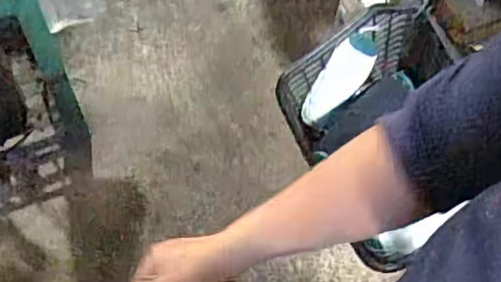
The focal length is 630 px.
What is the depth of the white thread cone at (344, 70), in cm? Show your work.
Edge pixels: (375, 25), (311, 126)
True size ≈ 17.4 cm
Size in the image = √((375 - 311)² + (126 - 25)²) = 120 px
Distance from the camera = focal length × true size / size in the image = 630 × 17.4 / 120 = 91.3 cm
